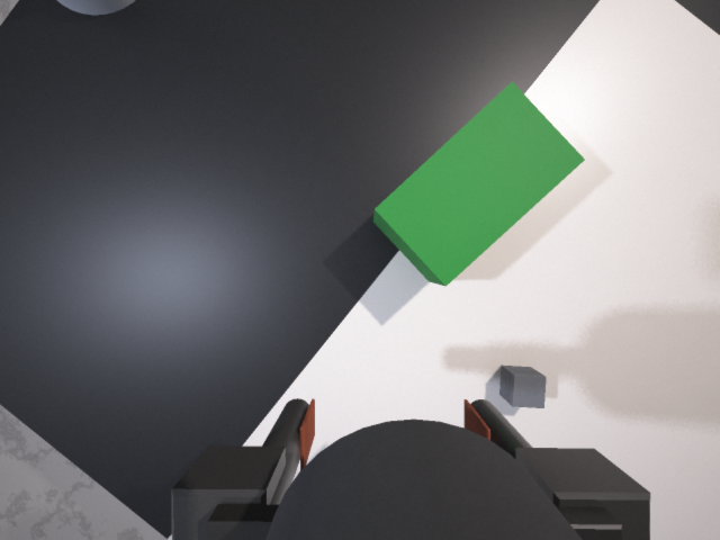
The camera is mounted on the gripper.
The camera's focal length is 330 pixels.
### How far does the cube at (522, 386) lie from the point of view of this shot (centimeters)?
roughly 21.1 centimeters

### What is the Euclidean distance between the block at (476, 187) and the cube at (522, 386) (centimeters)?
roughly 13.0 centimeters

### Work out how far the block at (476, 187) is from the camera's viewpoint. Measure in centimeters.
roughly 17.9 centimeters

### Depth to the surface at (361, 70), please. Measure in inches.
roughly 9.1 inches

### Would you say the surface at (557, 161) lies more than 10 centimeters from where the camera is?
yes

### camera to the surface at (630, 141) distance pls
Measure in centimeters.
roughly 22.7 centimeters

